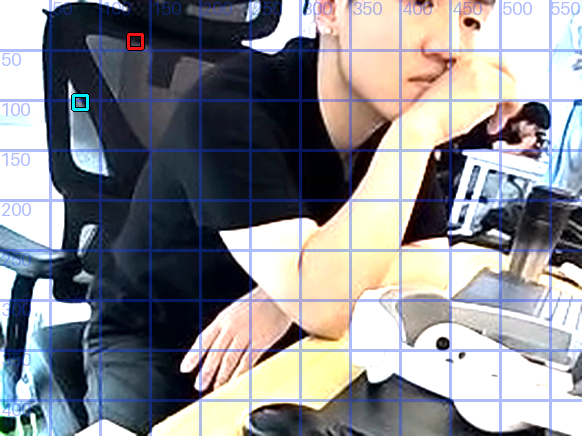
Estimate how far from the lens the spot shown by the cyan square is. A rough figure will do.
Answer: 114 cm.
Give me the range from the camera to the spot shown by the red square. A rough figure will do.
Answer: 118 cm.
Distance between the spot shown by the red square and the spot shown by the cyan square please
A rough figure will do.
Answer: 14 cm.
